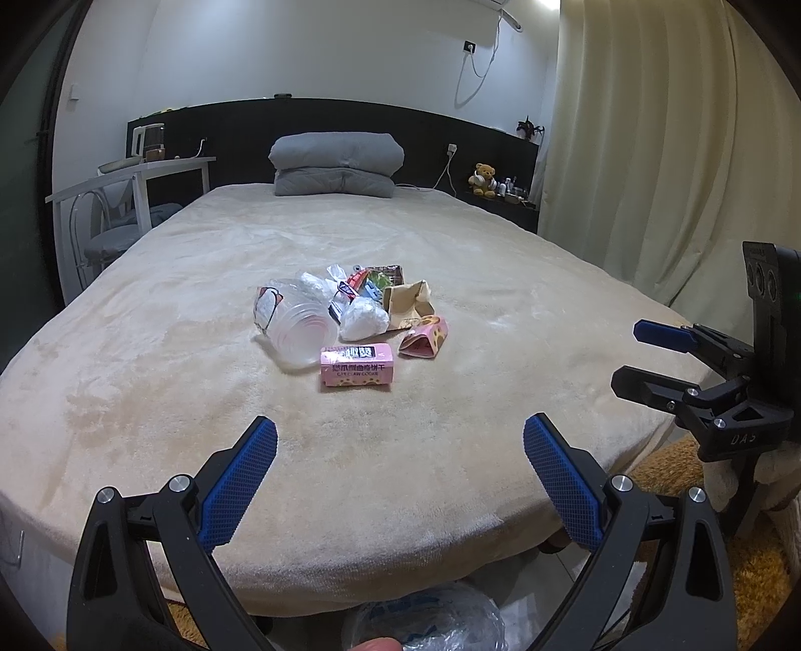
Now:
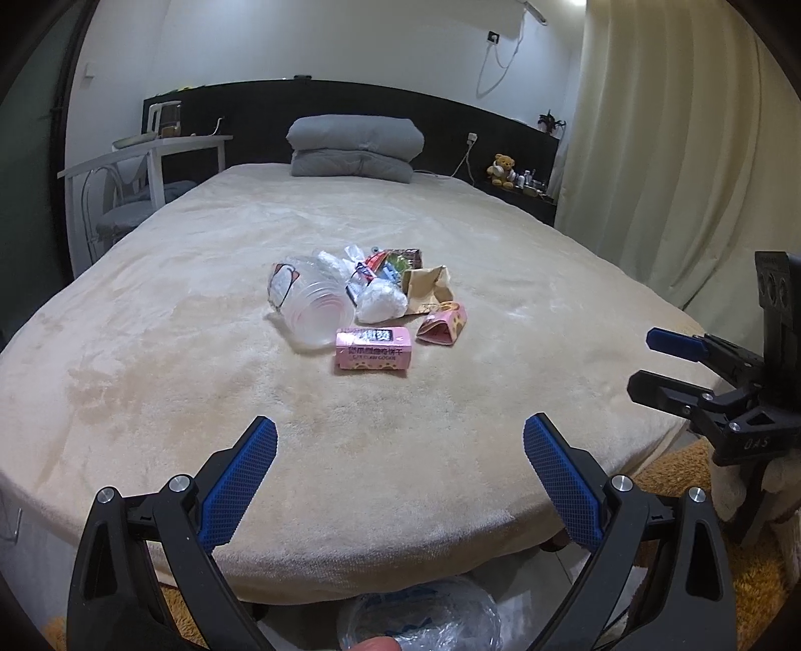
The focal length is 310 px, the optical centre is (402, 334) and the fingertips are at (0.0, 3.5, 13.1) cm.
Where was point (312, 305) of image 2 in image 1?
[297, 326]
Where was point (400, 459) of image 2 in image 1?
[387, 470]
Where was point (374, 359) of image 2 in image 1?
[358, 375]
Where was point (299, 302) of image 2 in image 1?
[284, 323]
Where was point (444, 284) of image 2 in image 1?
[424, 298]
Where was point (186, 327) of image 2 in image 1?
[177, 352]
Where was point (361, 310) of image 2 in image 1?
[344, 328]
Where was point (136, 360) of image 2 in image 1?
[131, 385]
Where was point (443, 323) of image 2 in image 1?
[424, 337]
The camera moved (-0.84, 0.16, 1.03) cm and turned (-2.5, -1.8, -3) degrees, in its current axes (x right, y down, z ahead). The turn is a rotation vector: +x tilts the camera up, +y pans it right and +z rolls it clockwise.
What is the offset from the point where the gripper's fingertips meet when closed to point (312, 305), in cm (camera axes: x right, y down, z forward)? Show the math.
Same point in image 1: (297, 326)
Lens distortion: small
Corrected for the turn = (297, 326) rotated by (2.5, 1.8, 3) degrees = (308, 307)
Disparity in x = 308 - 312 = -4 px, too small to triangulate
Estimated depth ≈ 25.7 cm
Right of the camera ≈ -7.7 cm
Down from the camera ≈ -2.5 cm
Offset = (right, down, depth) - fingertips = (-7.7, -2.5, 25.7) - (0.0, 3.5, 13.1) = (-7.7, -6.0, 12.6) cm
Would the fingertips close on that exact spot? no
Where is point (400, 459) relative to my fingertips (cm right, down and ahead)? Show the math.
Same point in image 1: (387, 470)
Lens distortion: too large to triangulate
Estimated depth ≈ 22.2 cm
Right of the camera ≈ -0.2 cm
Down from the camera ≈ 9.5 cm
Offset = (right, down, depth) - fingertips = (-0.2, 9.5, 22.2) - (0.0, 3.5, 13.1) = (-0.2, 6.0, 9.1) cm
Would the fingertips close on that exact spot? no
